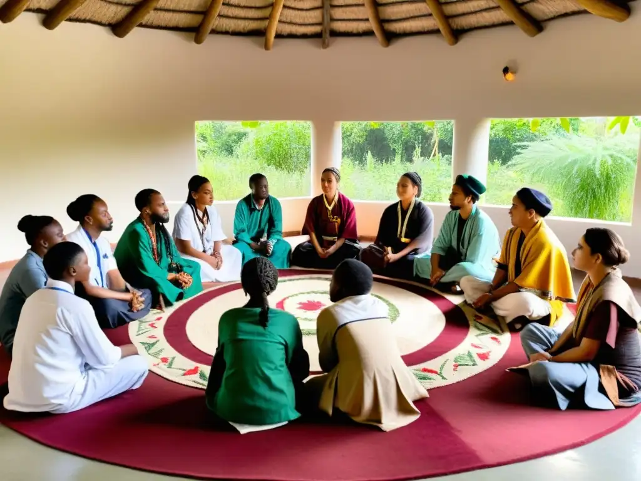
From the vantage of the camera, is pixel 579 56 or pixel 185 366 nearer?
pixel 185 366

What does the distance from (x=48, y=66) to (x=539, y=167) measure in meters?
6.53

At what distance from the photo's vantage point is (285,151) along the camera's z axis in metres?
8.92

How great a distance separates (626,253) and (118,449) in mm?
2981

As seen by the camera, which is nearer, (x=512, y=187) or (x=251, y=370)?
(x=251, y=370)

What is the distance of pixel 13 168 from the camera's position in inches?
261

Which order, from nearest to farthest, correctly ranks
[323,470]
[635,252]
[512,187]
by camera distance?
[323,470], [635,252], [512,187]

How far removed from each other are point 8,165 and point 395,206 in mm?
4603

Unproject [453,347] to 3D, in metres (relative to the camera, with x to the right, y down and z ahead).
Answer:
(1.01, 0.81, 4.18)

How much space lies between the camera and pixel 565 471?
8.81 ft

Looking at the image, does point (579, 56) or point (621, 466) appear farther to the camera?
point (579, 56)

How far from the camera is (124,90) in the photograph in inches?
290

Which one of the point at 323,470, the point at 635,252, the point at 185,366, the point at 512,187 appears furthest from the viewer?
the point at 512,187

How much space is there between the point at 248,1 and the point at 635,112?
4.88 m

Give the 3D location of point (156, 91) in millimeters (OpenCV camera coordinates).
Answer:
(-2256, -2050, 7594)

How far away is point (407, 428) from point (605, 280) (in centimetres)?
140

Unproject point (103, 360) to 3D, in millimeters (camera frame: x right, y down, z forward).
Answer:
(-1208, 667, 3080)

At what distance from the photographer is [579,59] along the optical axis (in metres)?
6.32

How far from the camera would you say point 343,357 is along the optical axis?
117 inches

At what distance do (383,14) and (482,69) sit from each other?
1.52m

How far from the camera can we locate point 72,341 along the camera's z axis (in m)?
3.01

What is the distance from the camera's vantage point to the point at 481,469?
2.71 metres

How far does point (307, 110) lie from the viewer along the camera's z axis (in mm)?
8258
